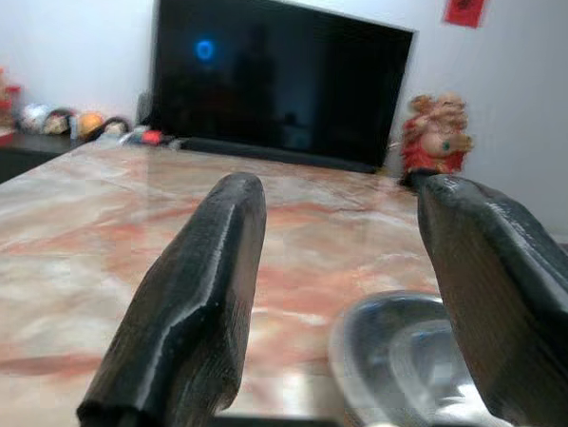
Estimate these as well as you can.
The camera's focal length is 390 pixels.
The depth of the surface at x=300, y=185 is 30 inches.
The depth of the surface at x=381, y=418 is 7 inches.
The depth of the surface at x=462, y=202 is 3 inches.
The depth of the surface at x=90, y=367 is 9 inches.
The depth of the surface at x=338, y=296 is 15 inches.
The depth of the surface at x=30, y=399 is 8 inches.
